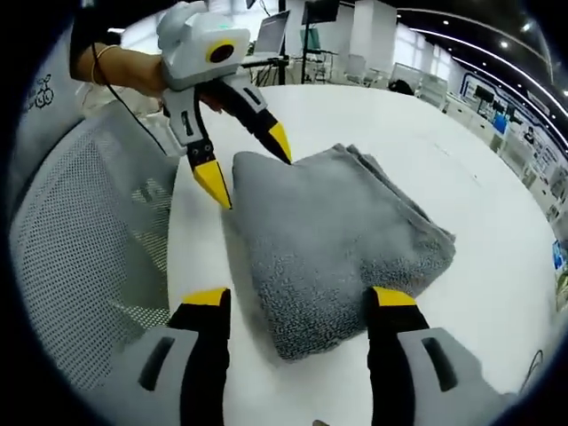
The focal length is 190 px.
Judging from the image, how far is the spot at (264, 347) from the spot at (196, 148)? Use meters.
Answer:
0.173 meters
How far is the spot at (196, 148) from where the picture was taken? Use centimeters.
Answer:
14.4 centimeters
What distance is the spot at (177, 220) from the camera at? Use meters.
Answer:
0.190 meters
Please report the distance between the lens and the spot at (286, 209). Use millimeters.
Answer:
154 millimeters
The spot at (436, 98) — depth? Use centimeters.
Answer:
175.9 centimeters
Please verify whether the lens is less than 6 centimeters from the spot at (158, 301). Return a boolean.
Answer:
False
